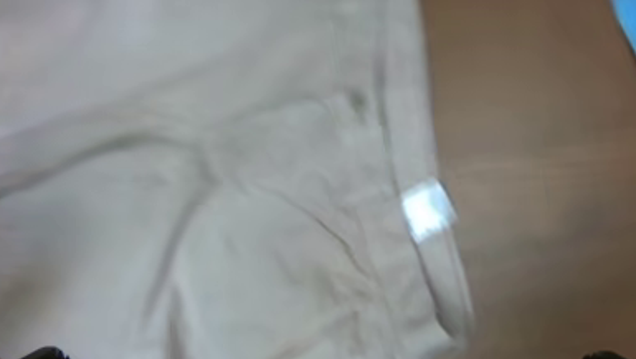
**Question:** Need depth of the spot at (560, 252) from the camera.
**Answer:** around 44.0 centimeters

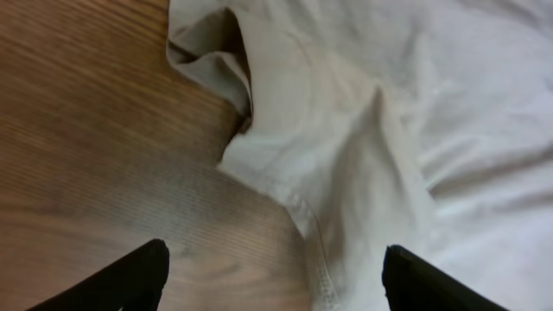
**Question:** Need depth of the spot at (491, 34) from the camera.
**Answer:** around 19.0 centimeters

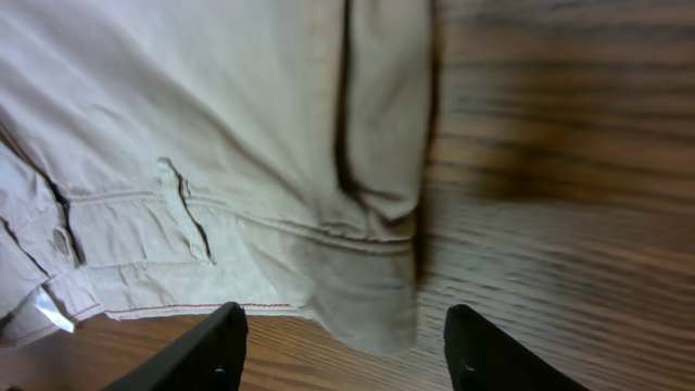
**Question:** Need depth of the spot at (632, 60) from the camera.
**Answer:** around 9.3 centimeters

